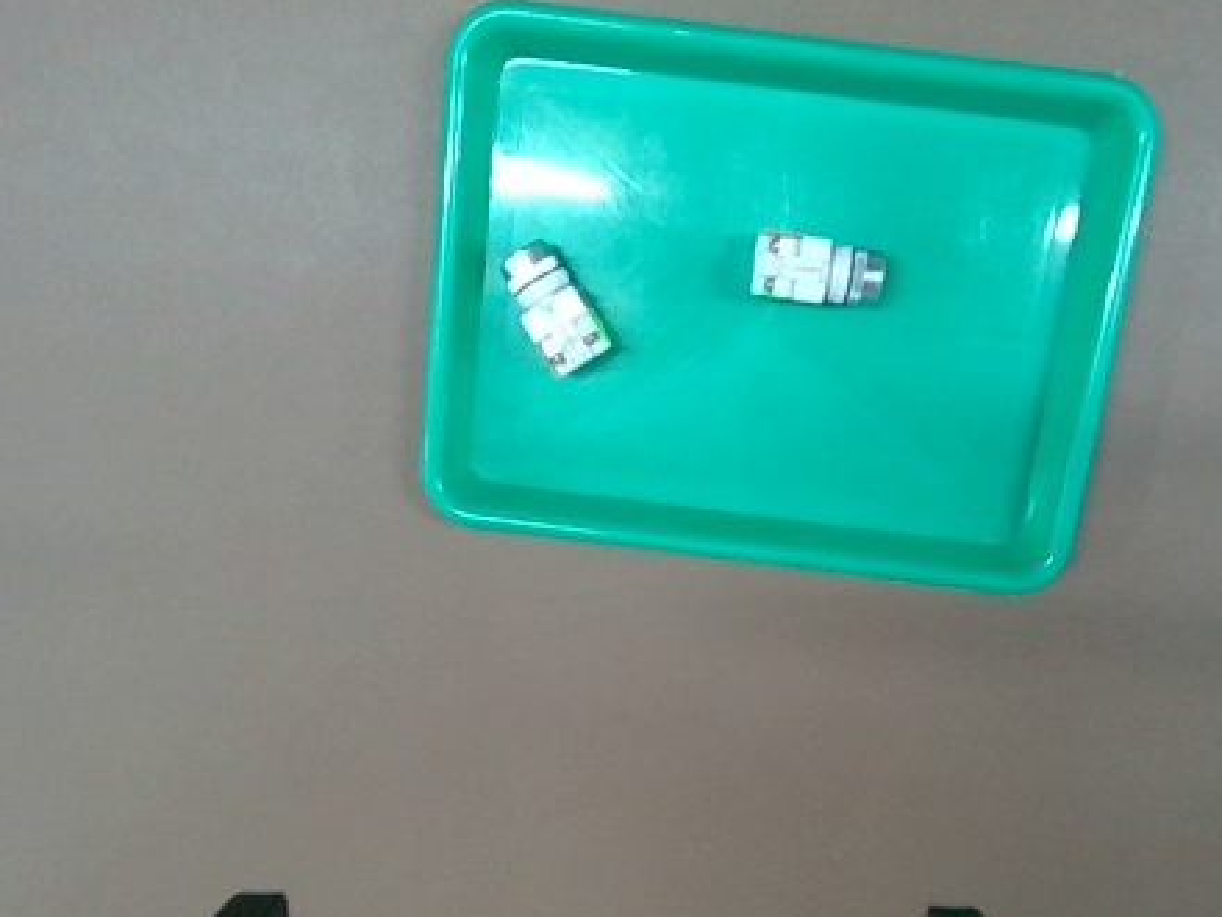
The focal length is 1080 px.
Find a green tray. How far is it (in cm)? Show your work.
Location: (904, 437)
Endpoints: (438, 257), (1113, 341)
Apparent size = √((1113 - 438)² + (341 - 257)²) = 680 px
Physical size ≈ 33.4 cm
Depth = focal length · physical size / apparent size = 1080 · 33.4 / 680 = 53.0 cm
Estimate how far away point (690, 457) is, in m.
0.572
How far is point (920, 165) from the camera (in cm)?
53.2
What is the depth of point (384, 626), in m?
0.601
